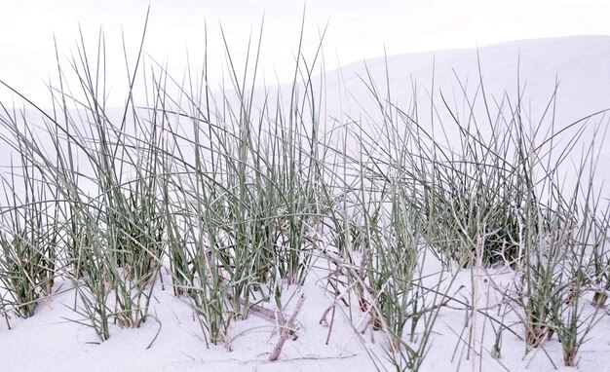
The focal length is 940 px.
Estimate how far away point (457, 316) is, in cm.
213.3
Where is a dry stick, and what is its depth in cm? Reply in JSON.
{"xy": [286, 330], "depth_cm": 193.7}
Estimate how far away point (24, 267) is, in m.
2.34
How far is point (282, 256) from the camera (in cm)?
223.2
